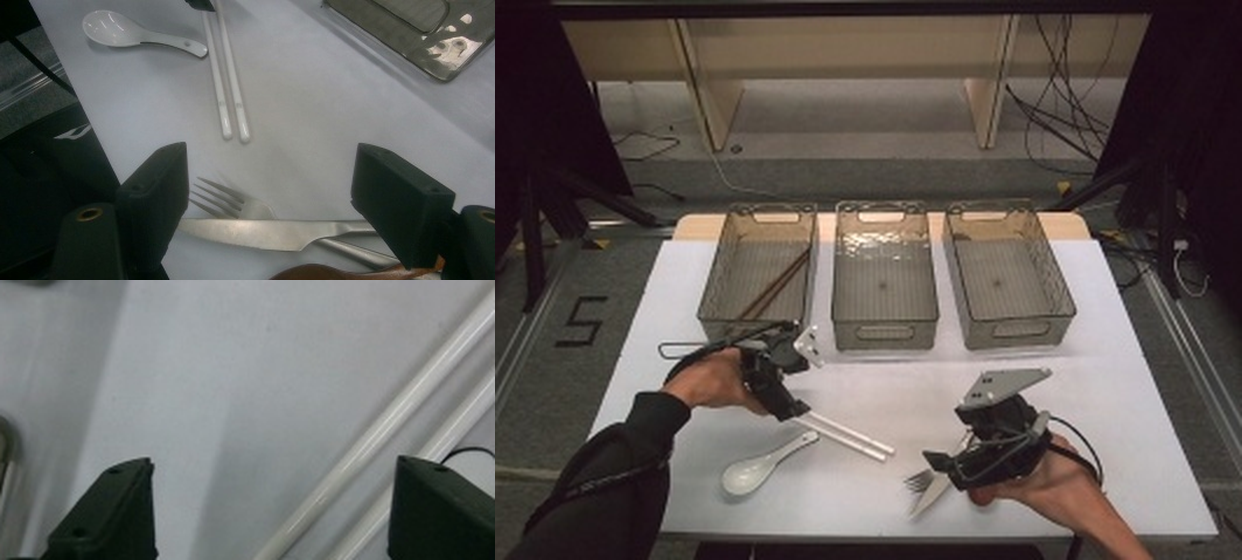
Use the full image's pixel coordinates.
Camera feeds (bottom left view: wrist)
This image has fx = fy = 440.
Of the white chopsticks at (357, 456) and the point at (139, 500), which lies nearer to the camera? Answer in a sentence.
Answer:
Looking at the white chopsticks at (357, 456) and the point at (139, 500), what sits nearer the lens is the point at (139, 500).
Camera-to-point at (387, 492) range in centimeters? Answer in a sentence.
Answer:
The z-distance from the camera to the point at (387, 492) is 13.1 cm.
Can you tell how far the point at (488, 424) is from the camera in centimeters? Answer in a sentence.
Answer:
The picture puts the point at (488, 424) at a depth of 13.0 cm.
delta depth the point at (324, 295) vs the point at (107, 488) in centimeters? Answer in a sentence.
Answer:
Relative to the point at (107, 488), the point at (324, 295) is further back by 5.6 cm.
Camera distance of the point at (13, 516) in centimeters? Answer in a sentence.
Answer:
From the lens, the point at (13, 516) is about 14.3 cm away.
